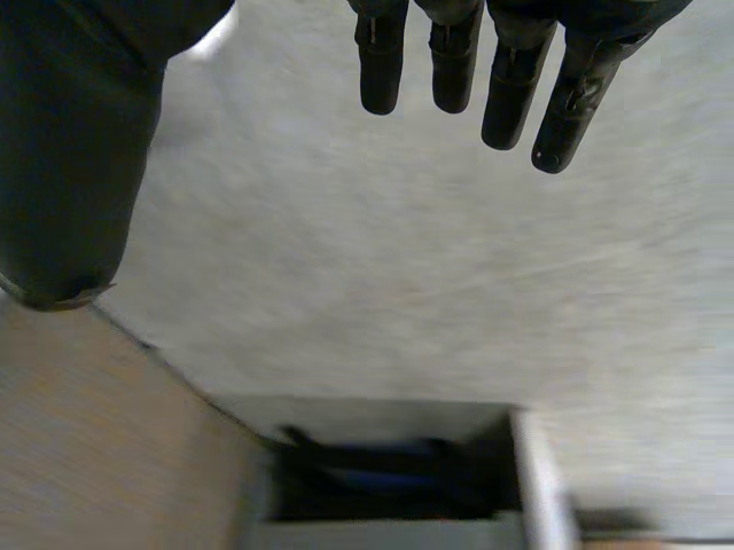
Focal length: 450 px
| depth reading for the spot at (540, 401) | 1.072 meters |
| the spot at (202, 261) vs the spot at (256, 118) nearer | the spot at (256, 118) |
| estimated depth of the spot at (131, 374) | 1.054 meters |
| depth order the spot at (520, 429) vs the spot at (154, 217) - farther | the spot at (520, 429) |
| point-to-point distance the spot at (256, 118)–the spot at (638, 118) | 0.495 meters |
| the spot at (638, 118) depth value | 0.563 meters |
